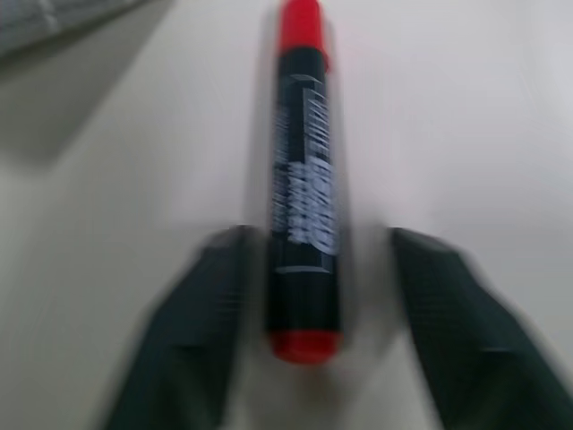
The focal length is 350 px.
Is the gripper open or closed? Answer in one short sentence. The gripper is open.
Give me the direct distance from the spot at pixel (330, 288) to the red marker @ (303, 196). (in mm) 25 mm
What distance separates the red marker @ (303, 196) from the camera? (in mm) 93 mm
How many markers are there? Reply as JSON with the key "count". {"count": 1}
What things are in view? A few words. Red and black marker, dark gripper fingers, grey object in the corner, pale surface
